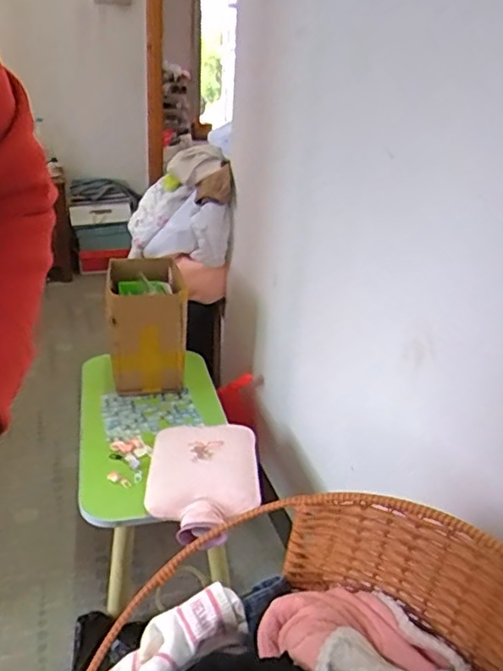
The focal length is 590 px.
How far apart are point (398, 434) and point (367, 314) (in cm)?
17.5

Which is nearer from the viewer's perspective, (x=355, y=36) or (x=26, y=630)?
(x=355, y=36)

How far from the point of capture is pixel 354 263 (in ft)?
2.76

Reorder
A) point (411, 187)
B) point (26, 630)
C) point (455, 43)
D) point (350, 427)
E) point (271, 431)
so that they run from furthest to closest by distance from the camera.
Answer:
point (271, 431) → point (26, 630) → point (350, 427) → point (411, 187) → point (455, 43)

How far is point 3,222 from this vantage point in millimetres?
300

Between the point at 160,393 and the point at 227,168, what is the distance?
1.846 ft

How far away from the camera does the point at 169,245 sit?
1.54 metres

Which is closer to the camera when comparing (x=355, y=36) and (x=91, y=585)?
(x=355, y=36)

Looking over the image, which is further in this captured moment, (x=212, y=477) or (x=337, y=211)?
(x=212, y=477)

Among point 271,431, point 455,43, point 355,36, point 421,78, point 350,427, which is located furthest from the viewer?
point 271,431

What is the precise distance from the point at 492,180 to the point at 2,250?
0.32 metres

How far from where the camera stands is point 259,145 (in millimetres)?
1195

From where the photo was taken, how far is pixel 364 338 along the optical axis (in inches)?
34.47

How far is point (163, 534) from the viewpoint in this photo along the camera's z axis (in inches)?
52.18

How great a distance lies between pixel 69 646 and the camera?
1.04m

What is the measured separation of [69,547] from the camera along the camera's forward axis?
1250mm

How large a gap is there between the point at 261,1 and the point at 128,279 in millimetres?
637

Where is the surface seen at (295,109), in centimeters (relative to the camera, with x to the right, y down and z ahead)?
(7.6, -38.5, 99.5)

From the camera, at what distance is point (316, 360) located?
40.44 inches

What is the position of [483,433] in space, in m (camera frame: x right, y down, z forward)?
(0.258, 0.109, 0.665)

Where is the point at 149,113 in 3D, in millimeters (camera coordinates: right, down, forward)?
(-484, -1053, 2752)

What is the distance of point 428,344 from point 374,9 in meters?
0.42

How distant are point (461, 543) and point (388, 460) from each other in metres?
0.33
